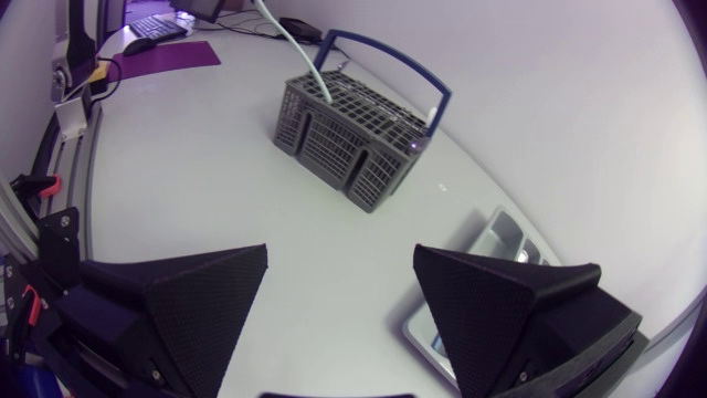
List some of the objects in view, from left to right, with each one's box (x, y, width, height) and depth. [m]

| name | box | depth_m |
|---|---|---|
| purple mouse pad | [108, 41, 113, 41] | 0.571 |
| gray cutlery tray | [403, 207, 147, 181] | 0.450 |

